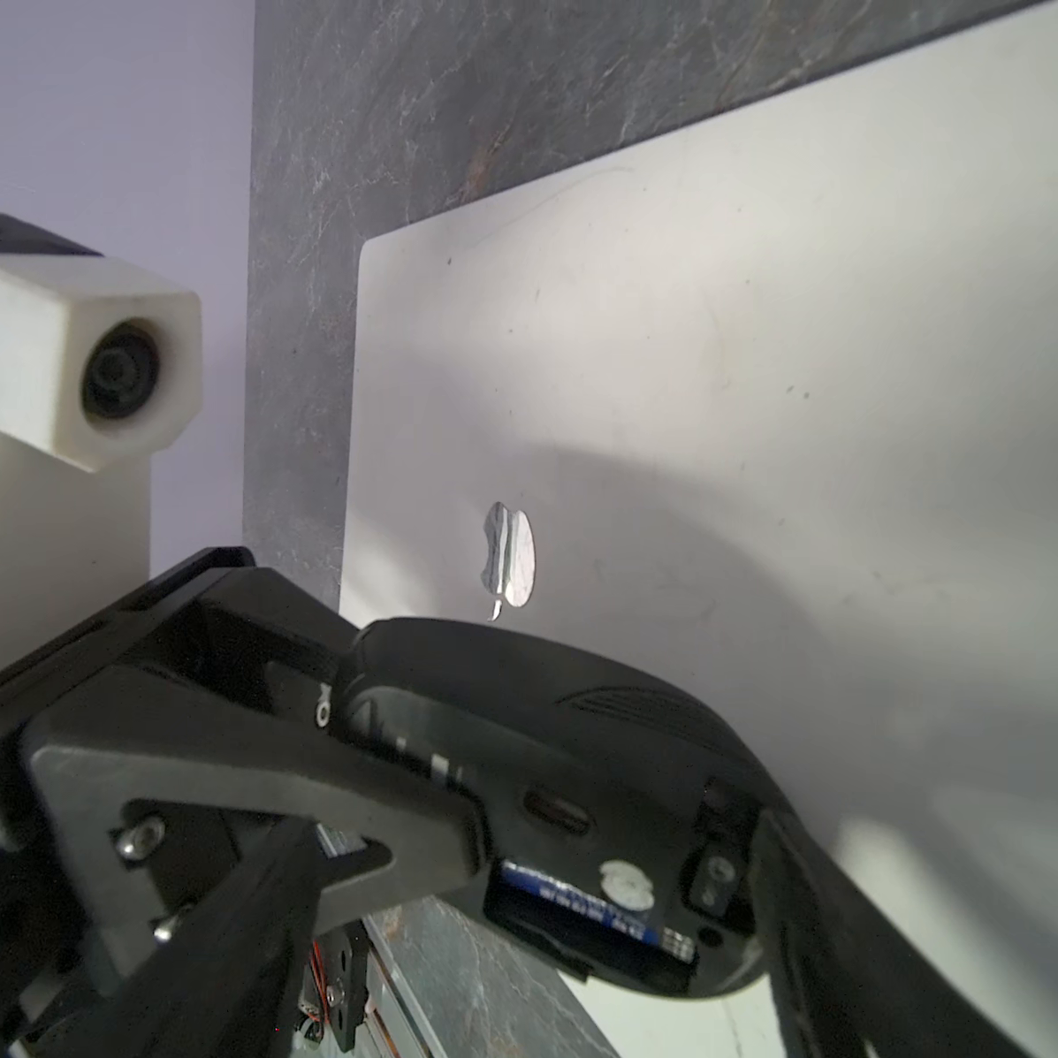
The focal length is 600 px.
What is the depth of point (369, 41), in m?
0.309
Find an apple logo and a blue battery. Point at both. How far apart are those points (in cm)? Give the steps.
Apple logo: pixel (510, 559), depth ~ 18.6 cm
Blue battery: pixel (574, 900), depth ~ 10.8 cm
Difference in the image plane ~ 5.4 cm
Depth difference = 18.6 - 10.8 = 7.8 cm
Straight-line distance = sqrt(difference in the image plane**2 + depth difference**2) = sqrt(5.4**2 + 7.8**2) = 9.5 cm
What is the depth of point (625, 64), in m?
0.161
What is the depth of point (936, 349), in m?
0.093
